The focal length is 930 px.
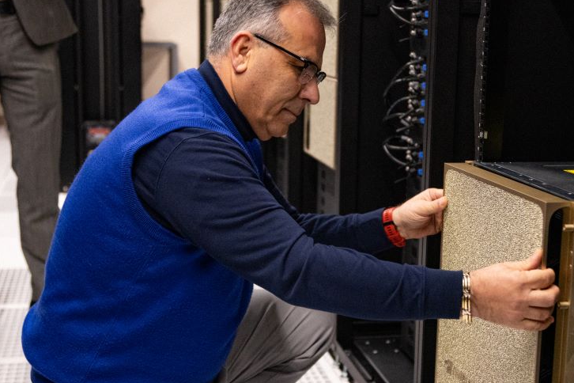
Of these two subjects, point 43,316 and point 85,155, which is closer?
point 43,316

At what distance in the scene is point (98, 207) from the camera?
1.76 meters

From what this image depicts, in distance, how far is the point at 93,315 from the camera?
1810mm

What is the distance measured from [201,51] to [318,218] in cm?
449

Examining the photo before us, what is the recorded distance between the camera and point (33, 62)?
320cm

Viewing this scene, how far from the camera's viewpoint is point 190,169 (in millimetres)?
1617

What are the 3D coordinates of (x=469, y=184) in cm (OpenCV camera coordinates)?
(34, -1, 173)

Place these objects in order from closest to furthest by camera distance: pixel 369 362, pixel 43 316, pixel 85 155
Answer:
pixel 43 316 → pixel 369 362 → pixel 85 155

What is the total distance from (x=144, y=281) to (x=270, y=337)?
1.52ft

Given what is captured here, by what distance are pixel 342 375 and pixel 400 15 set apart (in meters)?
1.13

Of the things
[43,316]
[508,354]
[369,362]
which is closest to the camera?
[508,354]

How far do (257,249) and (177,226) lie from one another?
0.58 ft

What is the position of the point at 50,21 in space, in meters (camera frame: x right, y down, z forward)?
(-0.80, -0.57, 3.23)

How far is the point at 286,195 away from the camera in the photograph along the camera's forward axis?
377cm

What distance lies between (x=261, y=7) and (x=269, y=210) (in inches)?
14.7

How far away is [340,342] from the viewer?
303 cm

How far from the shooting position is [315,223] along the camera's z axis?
6.65 ft

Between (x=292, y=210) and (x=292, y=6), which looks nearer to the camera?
(x=292, y=6)

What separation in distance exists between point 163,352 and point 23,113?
5.46 feet

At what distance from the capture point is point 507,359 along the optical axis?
1.58 meters

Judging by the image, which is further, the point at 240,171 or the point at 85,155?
the point at 85,155

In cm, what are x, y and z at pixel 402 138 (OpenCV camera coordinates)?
(34, -15, 270)

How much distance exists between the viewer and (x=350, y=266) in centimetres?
157
